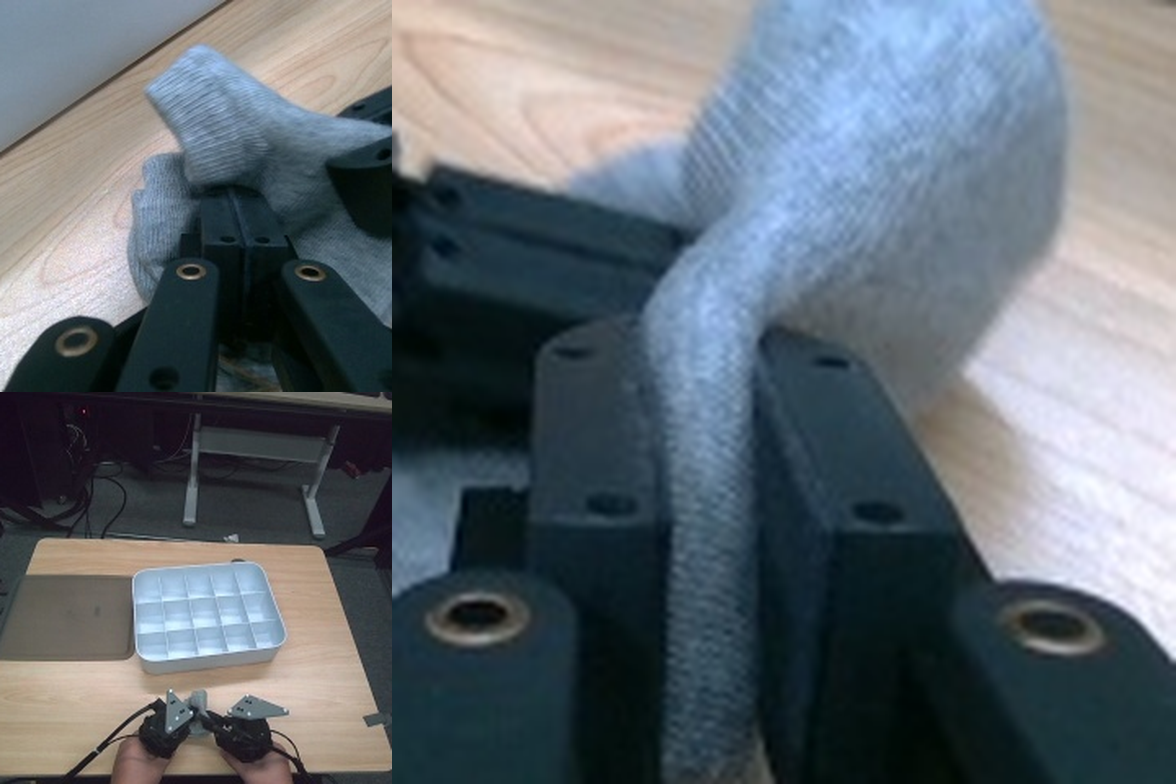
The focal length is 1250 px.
> depth of the surface at column 497, row 19
About 8.1 inches
> How far off is the sock at column 881, row 129 from whoever took this picture?
About 3.7 inches
> Quick one: depth of the surface at column 1064, row 689?
About 2.6 inches
> How far into the scene is the surface at column 864, row 592, counting from the camera?
About 3.0 inches
> How far is the surface at column 406, row 306 from me, looking through this camera?
About 4.1 inches
